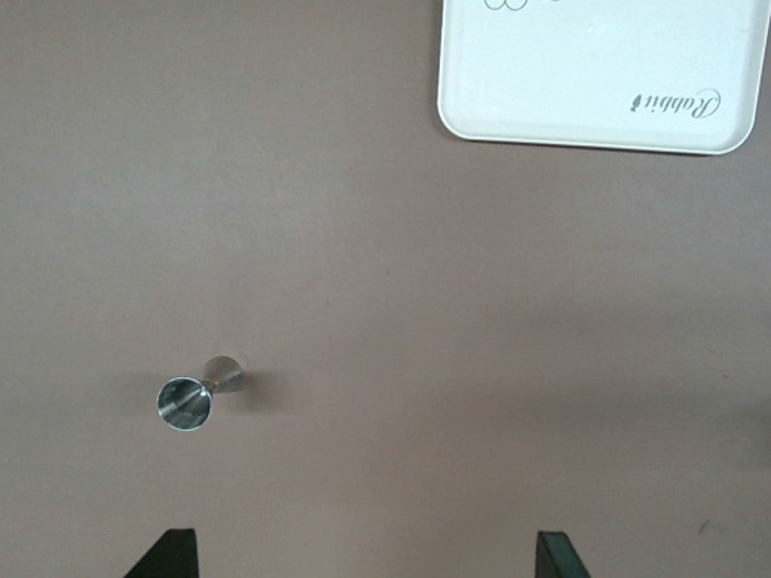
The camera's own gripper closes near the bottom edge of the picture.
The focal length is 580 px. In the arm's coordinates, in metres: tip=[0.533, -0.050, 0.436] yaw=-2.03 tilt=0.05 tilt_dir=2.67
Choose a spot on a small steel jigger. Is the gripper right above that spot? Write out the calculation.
Small steel jigger: at (187, 401)
Where the gripper would land: (393, 350)
Offset right in the image ~ -0.179 m
Offset up in the image ~ -0.026 m
Image right, in the arm's axes = (cos(yaw), sin(yaw)) = (cos(-2.03), sin(-2.03)) = (-0.443, -0.896)
Image up, in the arm's axes = (-sin(yaw), cos(yaw)) = (0.896, -0.443)
Move = offset right * image right + offset up * image up = -0.179 * (-0.443, -0.896) + (-0.026) * (0.896, -0.443) = (0.056, 0.172) m
Goal = tip + move = (0.533, -0.050) + (0.056, 0.172) = (0.589, 0.122) m
Length of the move = sqrt(0.056**2 + 0.172**2) = 0.181 m
Lined up (within 0.02 m)? 0.181 >= 0.02, so no
